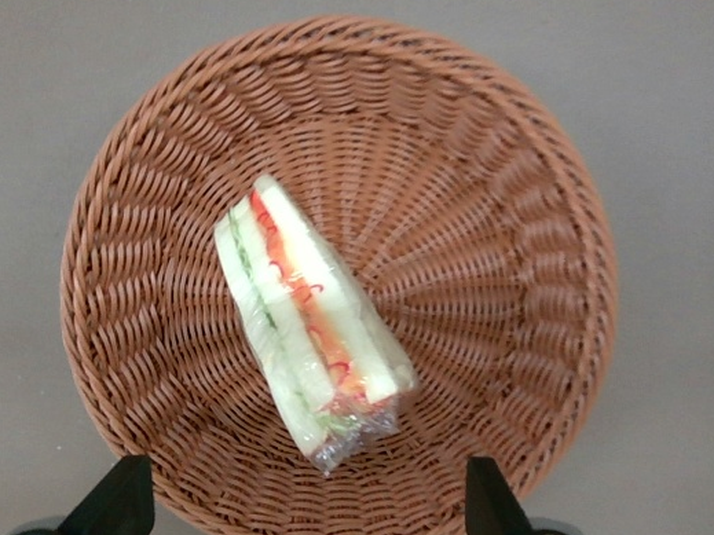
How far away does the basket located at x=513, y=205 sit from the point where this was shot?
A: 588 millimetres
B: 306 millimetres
B
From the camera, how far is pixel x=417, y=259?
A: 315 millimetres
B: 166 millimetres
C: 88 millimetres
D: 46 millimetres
A
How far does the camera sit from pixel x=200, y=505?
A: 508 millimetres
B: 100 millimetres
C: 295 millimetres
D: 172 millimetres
C
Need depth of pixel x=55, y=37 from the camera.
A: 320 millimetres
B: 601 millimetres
A
